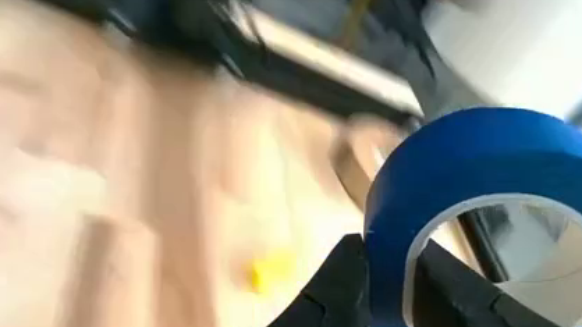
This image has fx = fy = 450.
Q1. Estimate the camera's range to pixel 454,53.
A1. 36.2 centimetres

Q2. What's the camera's distance to pixel 105,240?
A2. 30.2 centimetres

Q3. In terms of distance from the camera, does pixel 53,156 exceed pixel 405,249?
A3. Yes

Q4. Which one is closer to the lens, pixel 181,319 or pixel 191,203, in this image?
A4. Pixel 181,319

Q5. What's the camera's distance to pixel 219,301?
A5. 30.9 centimetres

Q6. Could you work out the distance between pixel 405,249 and pixel 454,53?
A6. 31.3 centimetres

Q7. how far away is pixel 181,319 from pixel 191,203
A7. 9.6 centimetres

